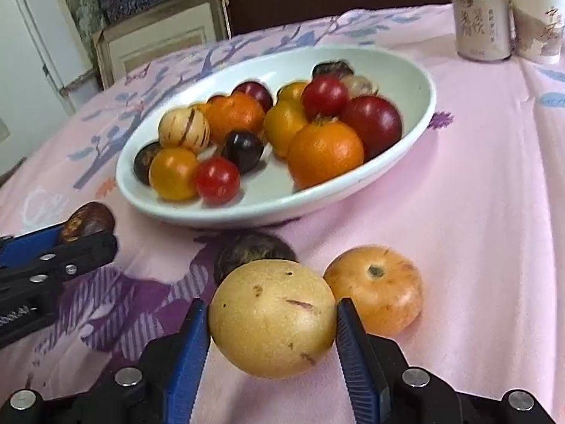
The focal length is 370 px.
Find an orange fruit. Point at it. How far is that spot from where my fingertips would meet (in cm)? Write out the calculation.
Where the fingertips would meet: at (277, 317), depth ~ 12.9 cm
Orange fruit: at (325, 150), depth ~ 19.3 cm
Forward = object depth - fingertip depth = 19.3 - 12.9 = 6.4 cm
Right of the fingertips ~ 2.7 cm
Down from the fingertips ~ -7.2 cm
Total distance = sqrt(forward**2 + right**2 + down**2) = sqrt(6.4**2 + 2.7**2 + (-7.2)**2) = 10.0 cm
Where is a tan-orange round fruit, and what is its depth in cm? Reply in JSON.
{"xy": [382, 281], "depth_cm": 13.9}
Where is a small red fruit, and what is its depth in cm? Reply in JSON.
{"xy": [375, 120], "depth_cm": 20.3}
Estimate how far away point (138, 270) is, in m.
0.228
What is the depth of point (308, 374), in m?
0.146
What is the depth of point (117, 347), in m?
0.185
